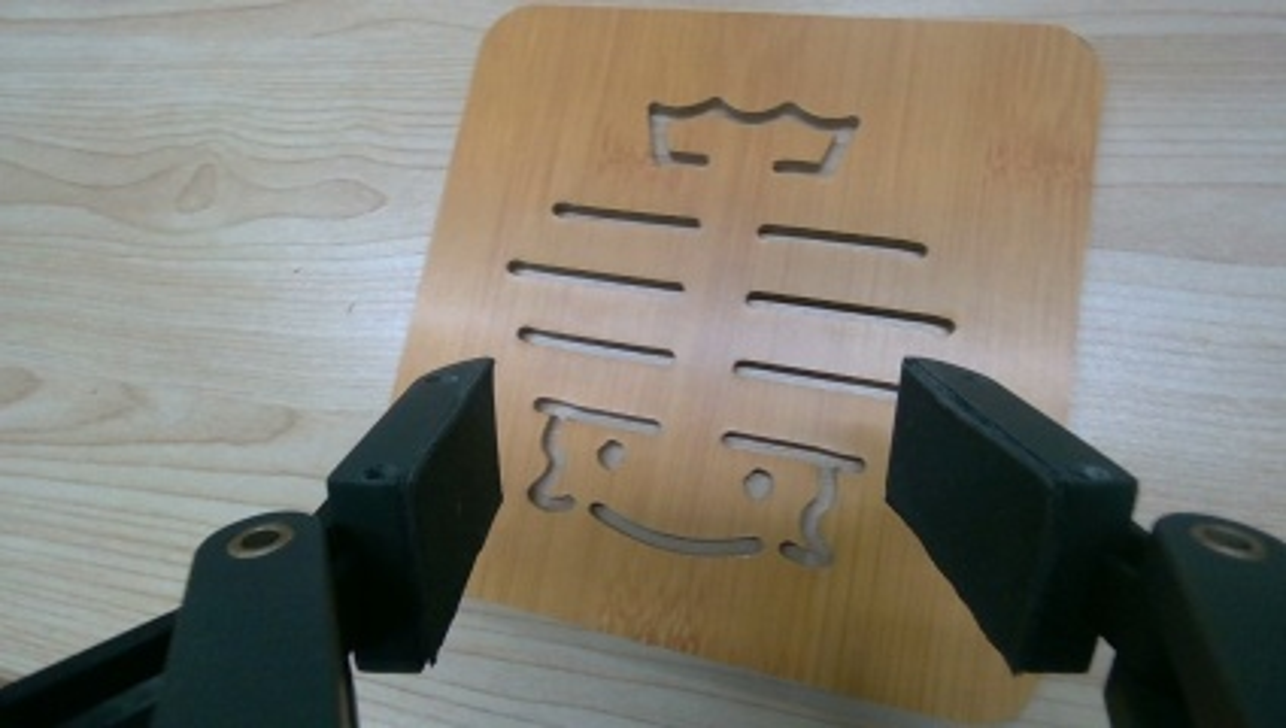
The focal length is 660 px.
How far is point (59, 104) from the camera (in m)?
0.198
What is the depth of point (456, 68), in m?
0.170
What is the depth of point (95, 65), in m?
0.198
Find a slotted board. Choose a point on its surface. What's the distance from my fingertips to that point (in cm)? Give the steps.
Where the fingertips would meet: at (694, 402), depth ≈ 11.2 cm
Slotted board: at (765, 201), depth ≈ 14.5 cm
Forward = object depth - fingertip depth = 14.5 - 11.2 = 3.3 cm
Right of the fingertips ≈ 1.8 cm
Down from the fingertips ≈ -4.2 cm
Distance = √(forward² + right² + down²) = √(3.3² + 1.8² + (-4.2)²) = 5.6 cm
